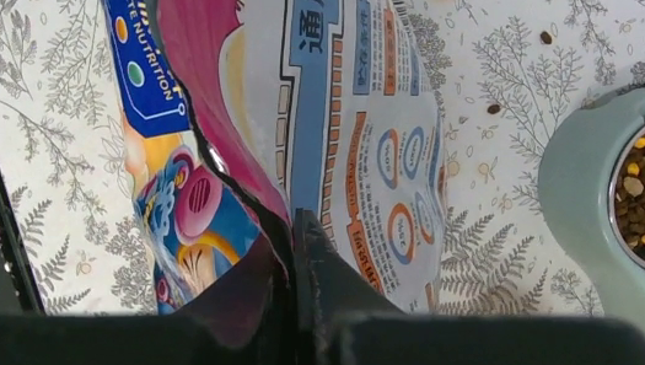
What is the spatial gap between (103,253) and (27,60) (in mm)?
150

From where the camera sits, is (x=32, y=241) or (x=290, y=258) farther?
(x=32, y=241)

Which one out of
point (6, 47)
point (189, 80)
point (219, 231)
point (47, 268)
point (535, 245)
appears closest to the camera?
point (189, 80)

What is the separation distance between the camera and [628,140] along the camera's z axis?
0.368m

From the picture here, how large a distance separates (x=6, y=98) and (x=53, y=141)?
4.5cm

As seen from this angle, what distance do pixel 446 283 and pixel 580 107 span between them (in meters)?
0.171

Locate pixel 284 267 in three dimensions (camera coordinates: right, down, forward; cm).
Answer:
(-0.7, 1.6, 10.2)

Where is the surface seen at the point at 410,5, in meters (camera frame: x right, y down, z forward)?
(0.065, -0.131, 0.391)

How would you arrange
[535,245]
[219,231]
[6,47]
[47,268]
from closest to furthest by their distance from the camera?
[219,231], [6,47], [47,268], [535,245]

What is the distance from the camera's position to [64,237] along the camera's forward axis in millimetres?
385

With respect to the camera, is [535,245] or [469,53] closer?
[469,53]

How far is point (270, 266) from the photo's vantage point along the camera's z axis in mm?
101

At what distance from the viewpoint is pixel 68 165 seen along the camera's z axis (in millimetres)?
378

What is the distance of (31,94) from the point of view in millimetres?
368

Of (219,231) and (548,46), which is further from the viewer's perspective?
(548,46)

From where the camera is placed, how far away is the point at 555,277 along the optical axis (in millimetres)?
433

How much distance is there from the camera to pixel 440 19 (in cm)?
39.5

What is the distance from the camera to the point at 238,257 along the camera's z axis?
0.177 m

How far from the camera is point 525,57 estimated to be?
0.406 meters

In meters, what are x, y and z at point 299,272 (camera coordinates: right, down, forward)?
(-0.004, 0.016, 0.098)

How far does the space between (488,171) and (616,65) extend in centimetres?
12.9

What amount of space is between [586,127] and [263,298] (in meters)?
0.375
